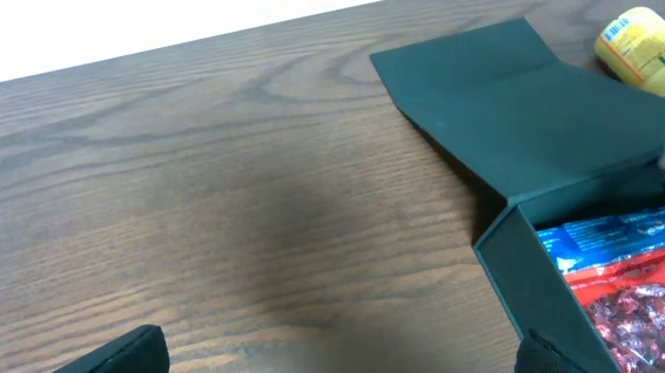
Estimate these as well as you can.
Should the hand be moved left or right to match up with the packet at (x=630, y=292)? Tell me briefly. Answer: That's right.
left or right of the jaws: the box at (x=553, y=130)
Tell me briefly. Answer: Confirmed: right.
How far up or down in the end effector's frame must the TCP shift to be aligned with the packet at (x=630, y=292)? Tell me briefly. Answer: It's 101mm down in the gripper's frame.
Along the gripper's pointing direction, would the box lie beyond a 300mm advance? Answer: No.
